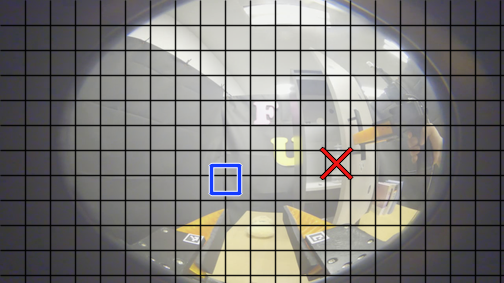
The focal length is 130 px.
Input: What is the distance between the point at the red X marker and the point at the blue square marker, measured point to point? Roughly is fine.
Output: 96 cm
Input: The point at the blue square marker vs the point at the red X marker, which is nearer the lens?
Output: the point at the red X marker
